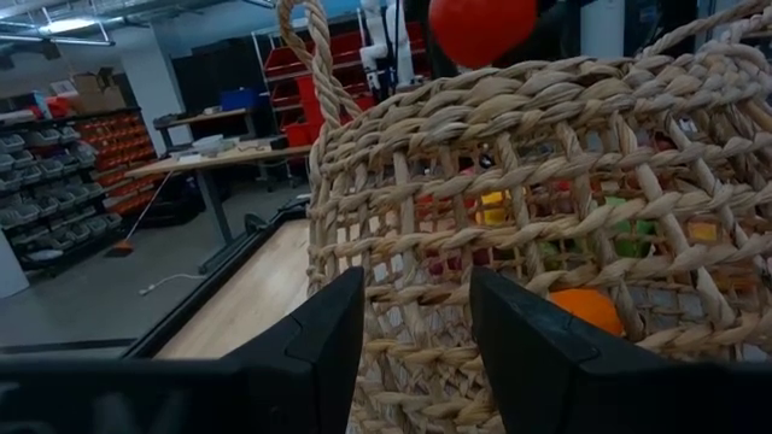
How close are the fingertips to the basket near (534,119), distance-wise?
0.075 m.
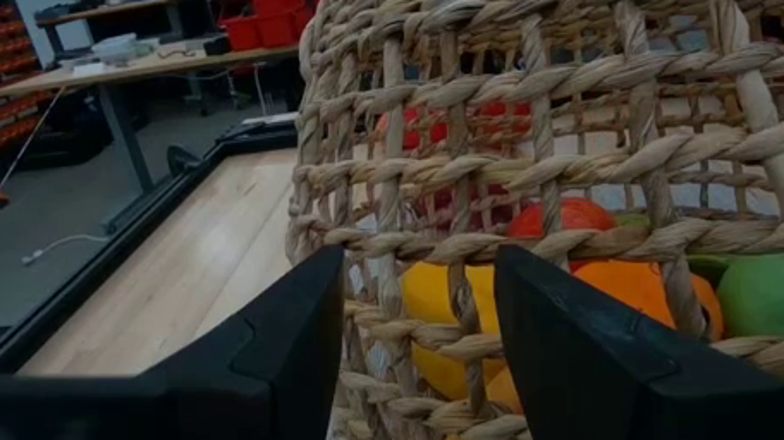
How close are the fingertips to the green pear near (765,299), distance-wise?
0.211 m.
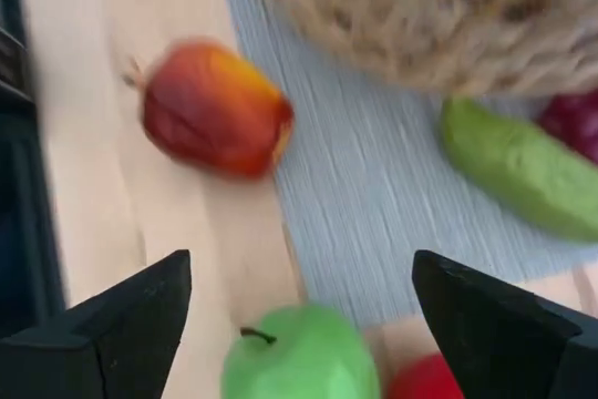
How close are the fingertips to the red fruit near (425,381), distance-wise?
0.136 m.
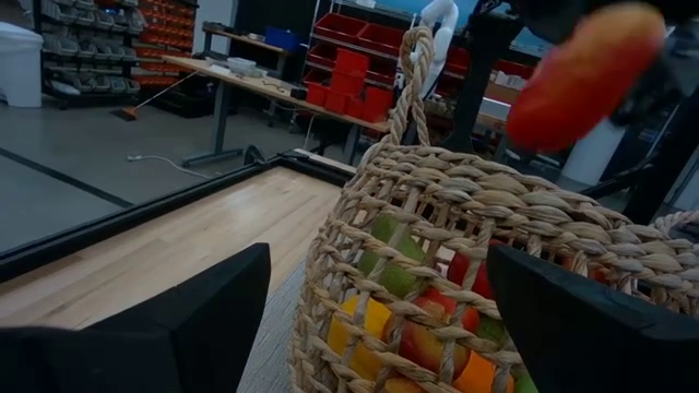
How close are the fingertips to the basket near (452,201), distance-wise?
0.091 m.
